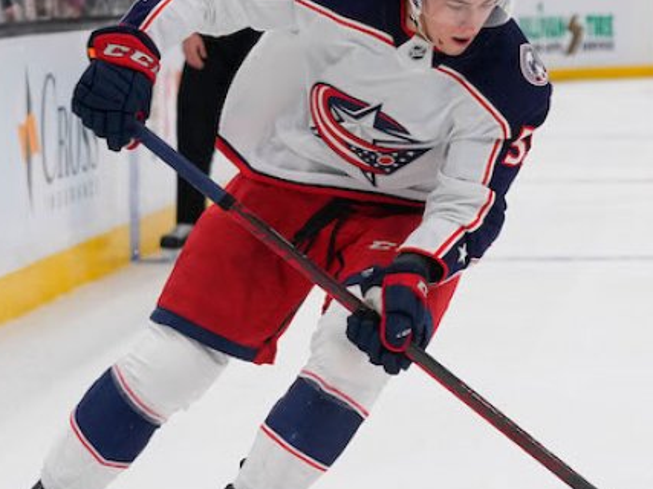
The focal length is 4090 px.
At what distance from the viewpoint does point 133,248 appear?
12563 millimetres

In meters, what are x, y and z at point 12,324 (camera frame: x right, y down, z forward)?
(-0.78, 0.20, 10.17)

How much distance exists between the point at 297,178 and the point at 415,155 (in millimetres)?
176

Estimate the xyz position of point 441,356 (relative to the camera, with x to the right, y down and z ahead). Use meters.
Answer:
(0.26, 0.26, 9.37)

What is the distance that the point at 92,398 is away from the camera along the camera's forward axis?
17.9 ft

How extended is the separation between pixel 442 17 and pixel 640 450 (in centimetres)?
240

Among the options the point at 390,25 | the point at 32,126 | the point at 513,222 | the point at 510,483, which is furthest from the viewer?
the point at 513,222

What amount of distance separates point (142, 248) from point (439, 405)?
190 inches

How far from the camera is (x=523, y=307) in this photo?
10794mm

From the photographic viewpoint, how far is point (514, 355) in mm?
9420

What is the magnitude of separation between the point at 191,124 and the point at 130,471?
17.1 feet

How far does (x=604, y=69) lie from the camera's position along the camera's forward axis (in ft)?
99.8

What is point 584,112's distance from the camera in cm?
2457

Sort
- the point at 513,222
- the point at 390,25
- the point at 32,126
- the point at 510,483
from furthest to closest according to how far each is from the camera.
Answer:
the point at 513,222 > the point at 32,126 > the point at 510,483 > the point at 390,25

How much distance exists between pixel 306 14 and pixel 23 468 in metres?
1.87

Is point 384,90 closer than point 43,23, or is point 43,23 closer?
point 384,90

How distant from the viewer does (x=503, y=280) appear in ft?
38.7

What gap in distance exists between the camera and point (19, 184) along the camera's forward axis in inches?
410

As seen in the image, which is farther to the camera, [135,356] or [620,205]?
[620,205]

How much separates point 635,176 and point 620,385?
29.0ft

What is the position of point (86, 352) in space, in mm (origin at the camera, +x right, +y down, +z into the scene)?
(-555, 250, 9482)

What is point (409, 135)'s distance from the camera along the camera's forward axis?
5441 mm
